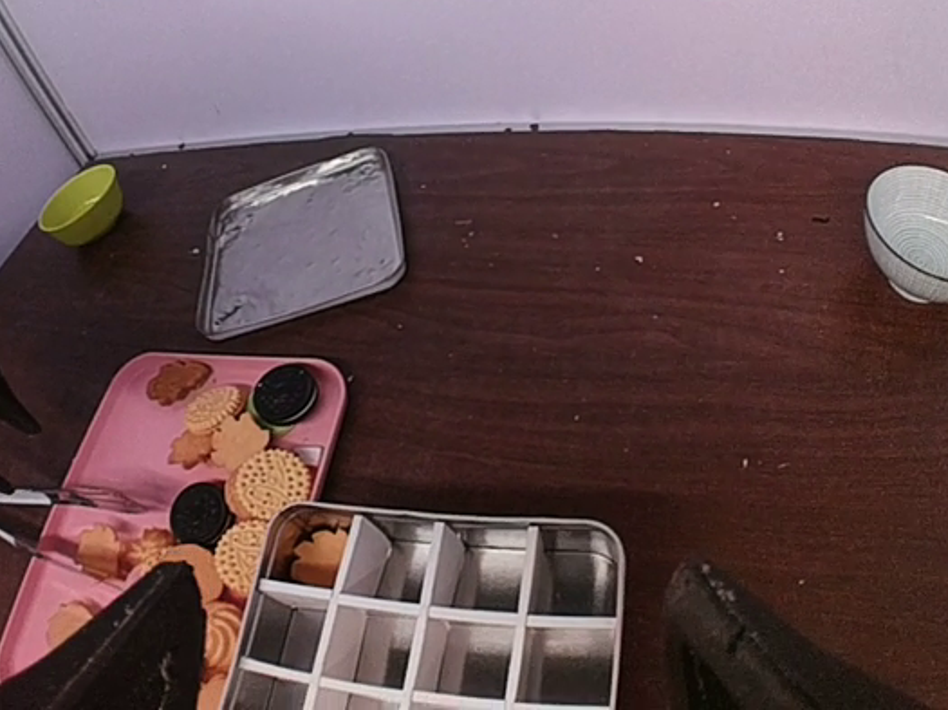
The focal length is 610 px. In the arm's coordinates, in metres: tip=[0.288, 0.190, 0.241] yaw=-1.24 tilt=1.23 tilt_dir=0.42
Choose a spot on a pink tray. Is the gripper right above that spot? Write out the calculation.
Pink tray: pixel (129, 438)
Spot straight below the gripper: (550, 704)
Gap right in the image ~ -0.300 m
Gap up in the image ~ 0.193 m
Image right, in the arm's axes = (cos(yaw), sin(yaw)) = (cos(-1.24), sin(-1.24)) = (0.325, -0.946)
Image up, in the arm's axes = (-sin(yaw), cos(yaw)) = (0.946, 0.325)
Move = gap right * image right + gap up * image up = -0.300 * (0.325, -0.946) + 0.193 * (0.946, 0.325) = (0.085, 0.347) m
New position = tip + move = (0.288, 0.190) + (0.085, 0.347) = (0.373, 0.537) m
Distance to move = sqrt(0.085**2 + 0.347**2) = 0.357 m
Lined up (within 0.02 m)? 0.357 >= 0.02, so no
